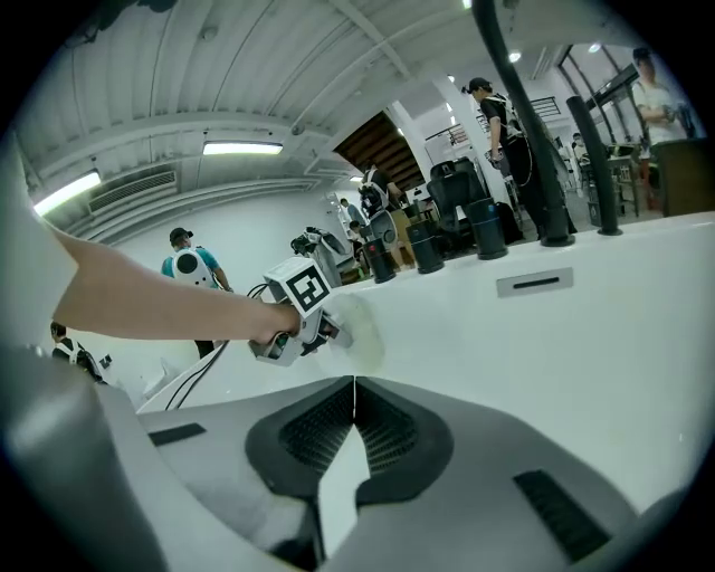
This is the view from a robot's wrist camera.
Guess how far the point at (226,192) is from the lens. 2150 millimetres.
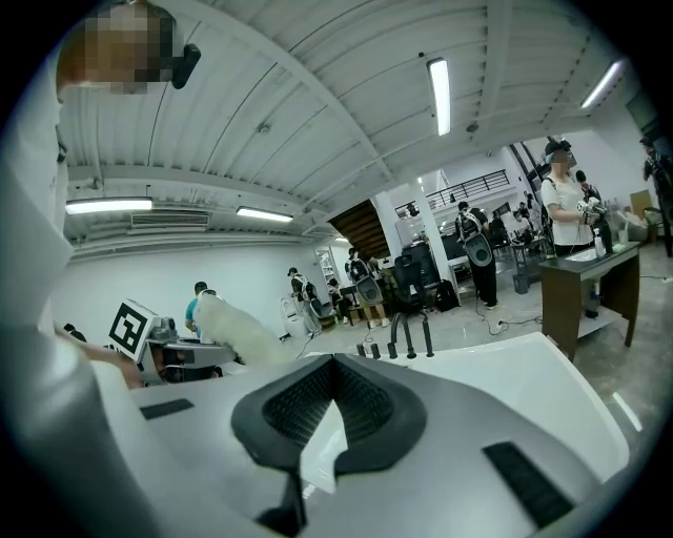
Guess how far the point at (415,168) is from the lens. 2463 millimetres.
